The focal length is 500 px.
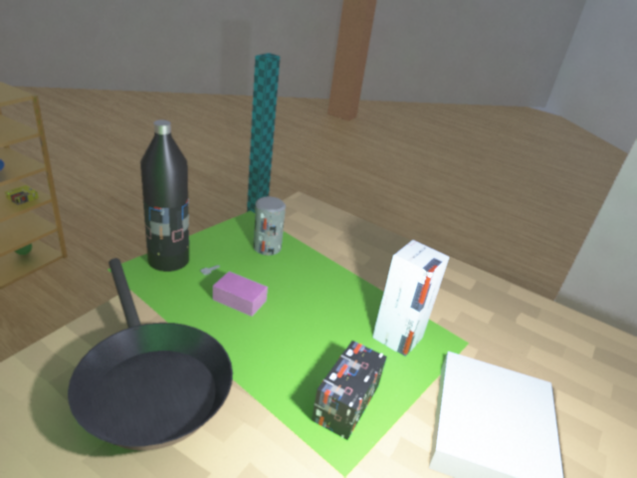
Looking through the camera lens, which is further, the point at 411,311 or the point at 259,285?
the point at 259,285

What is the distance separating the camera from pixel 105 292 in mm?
1882

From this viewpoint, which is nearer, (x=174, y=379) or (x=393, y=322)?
(x=174, y=379)

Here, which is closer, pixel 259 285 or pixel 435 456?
pixel 435 456

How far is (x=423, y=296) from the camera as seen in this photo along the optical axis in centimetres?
84.7

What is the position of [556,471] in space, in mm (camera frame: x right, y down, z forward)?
(340, 331, 707)

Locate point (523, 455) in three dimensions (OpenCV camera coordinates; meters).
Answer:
(0.298, 0.315, 0.723)

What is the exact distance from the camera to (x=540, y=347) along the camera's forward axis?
0.998m

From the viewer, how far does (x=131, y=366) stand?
2.701 ft

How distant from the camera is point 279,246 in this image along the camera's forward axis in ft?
3.740

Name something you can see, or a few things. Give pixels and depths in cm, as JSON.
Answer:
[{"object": "block", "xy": [240, 293], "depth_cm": 96.1}, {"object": "box", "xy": [348, 389], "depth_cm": 74.9}, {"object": "can", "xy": [269, 225], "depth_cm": 109.1}, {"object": "bottle", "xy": [165, 201], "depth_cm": 95.5}]

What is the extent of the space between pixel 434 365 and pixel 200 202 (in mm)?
1848

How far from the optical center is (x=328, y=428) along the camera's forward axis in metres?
0.770

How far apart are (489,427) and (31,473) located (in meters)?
0.650

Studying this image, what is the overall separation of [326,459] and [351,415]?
0.244 feet

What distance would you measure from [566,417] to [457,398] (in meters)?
0.220

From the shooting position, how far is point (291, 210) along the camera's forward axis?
1325 mm

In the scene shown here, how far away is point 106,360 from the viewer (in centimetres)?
80.8
